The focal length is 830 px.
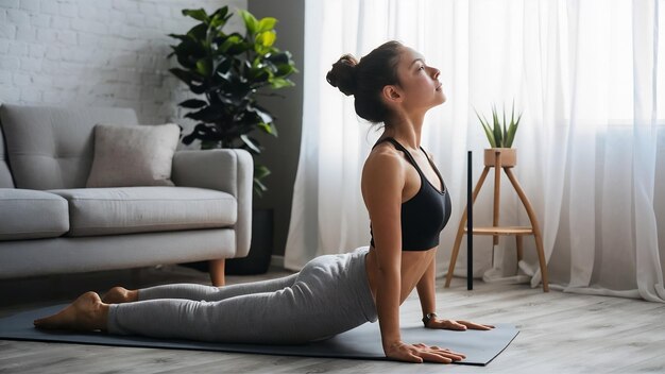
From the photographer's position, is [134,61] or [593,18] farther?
[134,61]

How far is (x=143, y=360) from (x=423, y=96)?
1009mm

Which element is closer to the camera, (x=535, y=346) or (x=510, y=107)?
(x=535, y=346)

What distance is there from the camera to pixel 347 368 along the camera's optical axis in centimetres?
209

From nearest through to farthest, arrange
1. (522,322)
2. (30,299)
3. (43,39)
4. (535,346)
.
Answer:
(535,346)
(522,322)
(30,299)
(43,39)

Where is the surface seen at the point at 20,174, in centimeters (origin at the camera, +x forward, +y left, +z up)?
(372, 139, 5)

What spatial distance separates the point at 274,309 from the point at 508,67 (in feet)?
6.94

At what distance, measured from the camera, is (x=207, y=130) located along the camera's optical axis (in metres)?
4.45

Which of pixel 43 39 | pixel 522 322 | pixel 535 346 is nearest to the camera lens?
pixel 535 346

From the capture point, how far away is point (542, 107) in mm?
3768

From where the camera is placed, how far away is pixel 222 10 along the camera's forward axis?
14.3 feet

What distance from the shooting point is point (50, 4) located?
424 cm

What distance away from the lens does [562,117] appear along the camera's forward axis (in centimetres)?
368

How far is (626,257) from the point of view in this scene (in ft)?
11.5

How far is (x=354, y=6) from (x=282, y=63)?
49 centimetres

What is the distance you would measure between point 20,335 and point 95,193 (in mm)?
854

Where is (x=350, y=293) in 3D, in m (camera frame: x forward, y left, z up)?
(2.20, -0.05, -0.28)

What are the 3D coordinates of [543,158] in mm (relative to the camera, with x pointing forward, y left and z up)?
(3766, -952, 127)

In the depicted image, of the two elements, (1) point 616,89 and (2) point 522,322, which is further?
(1) point 616,89

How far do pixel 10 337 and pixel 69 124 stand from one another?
168 cm

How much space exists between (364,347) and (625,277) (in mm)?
1680

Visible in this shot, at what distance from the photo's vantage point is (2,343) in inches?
94.7

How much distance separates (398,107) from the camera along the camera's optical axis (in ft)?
7.32
